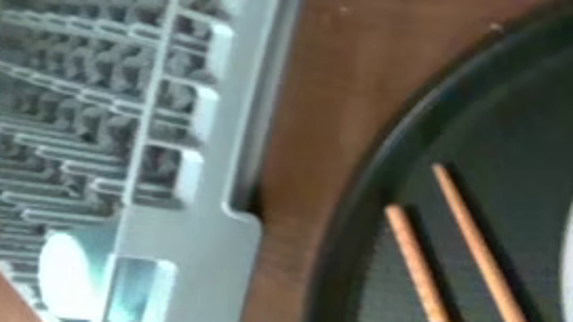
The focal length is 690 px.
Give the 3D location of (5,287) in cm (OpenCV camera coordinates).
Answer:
(-32.7, 15.0, 76.4)

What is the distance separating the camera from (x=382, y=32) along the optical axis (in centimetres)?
41.4

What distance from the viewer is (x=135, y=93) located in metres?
0.57

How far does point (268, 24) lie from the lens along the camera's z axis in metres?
0.43

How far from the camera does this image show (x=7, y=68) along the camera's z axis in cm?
74.4

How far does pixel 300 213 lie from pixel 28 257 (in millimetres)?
337

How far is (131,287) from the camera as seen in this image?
1.382ft

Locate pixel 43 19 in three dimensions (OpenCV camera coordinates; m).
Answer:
(-0.249, -0.145, 0.666)

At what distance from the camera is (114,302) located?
0.41m

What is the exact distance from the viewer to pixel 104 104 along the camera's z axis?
60.3 cm

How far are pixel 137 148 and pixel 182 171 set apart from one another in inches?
1.57

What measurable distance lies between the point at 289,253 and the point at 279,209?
1.16 inches

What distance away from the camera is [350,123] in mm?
423

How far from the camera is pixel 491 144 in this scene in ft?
1.16

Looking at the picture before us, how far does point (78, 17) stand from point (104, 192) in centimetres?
16.1

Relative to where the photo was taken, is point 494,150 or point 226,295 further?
point 226,295

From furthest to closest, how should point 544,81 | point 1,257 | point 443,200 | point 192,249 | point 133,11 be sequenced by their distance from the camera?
point 1,257 > point 133,11 > point 192,249 > point 443,200 > point 544,81

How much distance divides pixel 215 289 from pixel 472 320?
0.16m

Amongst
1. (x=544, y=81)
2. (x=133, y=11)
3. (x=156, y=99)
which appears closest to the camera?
(x=544, y=81)

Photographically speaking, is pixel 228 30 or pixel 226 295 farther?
pixel 226 295

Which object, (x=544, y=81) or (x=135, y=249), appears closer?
(x=544, y=81)

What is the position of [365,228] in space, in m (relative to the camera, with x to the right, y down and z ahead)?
(0.040, 0.036, 0.393)

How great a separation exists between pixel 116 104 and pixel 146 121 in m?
0.20
